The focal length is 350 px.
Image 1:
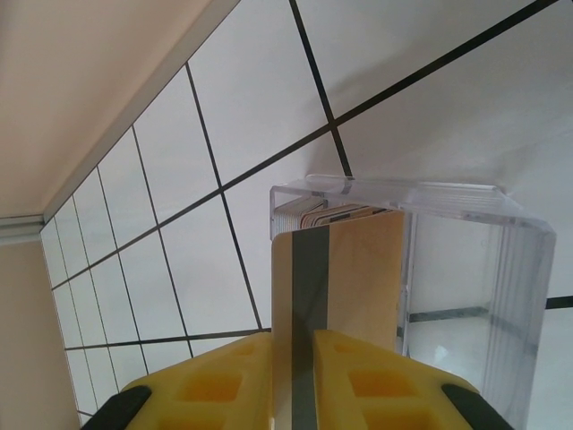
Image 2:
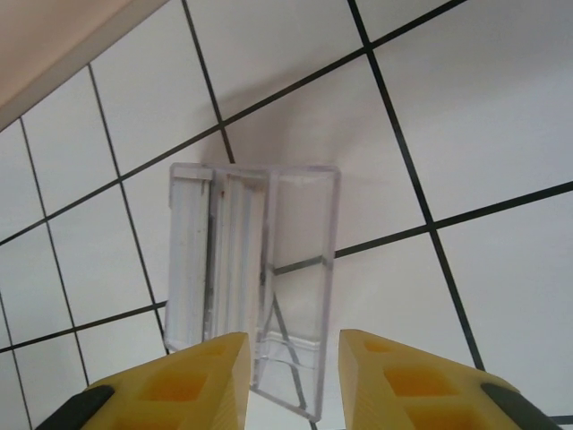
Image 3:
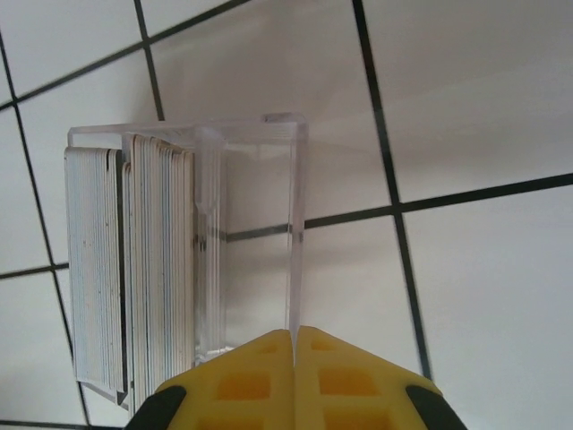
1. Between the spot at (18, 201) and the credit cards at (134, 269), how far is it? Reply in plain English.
The distance from the credit cards at (134, 269) to the spot at (18, 201) is 14.7 centimeters.
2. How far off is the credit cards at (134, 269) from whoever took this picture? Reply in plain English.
Relative to the camera, the credit cards at (134, 269) sit at a depth of 12.1 centimeters.
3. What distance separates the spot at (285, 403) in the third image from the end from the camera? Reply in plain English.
The estimated depth of the spot at (285, 403) in the third image from the end from the camera is 8.5 centimeters.
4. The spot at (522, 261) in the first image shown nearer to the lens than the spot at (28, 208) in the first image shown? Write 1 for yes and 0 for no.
1
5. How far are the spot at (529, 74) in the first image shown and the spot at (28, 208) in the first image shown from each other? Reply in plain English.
In the real scene, the spot at (529, 74) in the first image shown and the spot at (28, 208) in the first image shown are separated by 67.1 centimeters, point to point.
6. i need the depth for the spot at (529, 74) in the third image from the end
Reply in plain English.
Relative to the camera, the spot at (529, 74) in the third image from the end sits at a depth of 12.2 centimeters.
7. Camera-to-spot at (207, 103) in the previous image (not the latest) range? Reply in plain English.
The depth of the spot at (207, 103) in the previous image (not the latest) is 23.1 centimeters.
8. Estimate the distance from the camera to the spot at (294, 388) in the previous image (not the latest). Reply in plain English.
The spot at (294, 388) in the previous image (not the latest) sits 21.5 centimeters from the camera.
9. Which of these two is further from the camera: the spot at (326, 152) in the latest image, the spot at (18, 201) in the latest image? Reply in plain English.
Comparing the spot at (18, 201) in the latest image and the spot at (326, 152) in the latest image, the more distant object is the spot at (18, 201) in the latest image.
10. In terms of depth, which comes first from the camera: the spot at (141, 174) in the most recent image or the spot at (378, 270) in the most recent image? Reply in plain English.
When the spot at (141, 174) in the most recent image and the spot at (378, 270) in the most recent image are compared by distance to the camera, the closer is the spot at (141, 174) in the most recent image.
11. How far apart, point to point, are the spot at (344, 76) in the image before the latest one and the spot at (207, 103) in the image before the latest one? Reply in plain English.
The spot at (344, 76) in the image before the latest one and the spot at (207, 103) in the image before the latest one are 9.2 centimeters apart.
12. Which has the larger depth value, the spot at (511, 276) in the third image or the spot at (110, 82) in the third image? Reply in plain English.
Seen from the camera, of the spot at (511, 276) in the third image and the spot at (110, 82) in the third image the further one is the spot at (110, 82) in the third image.
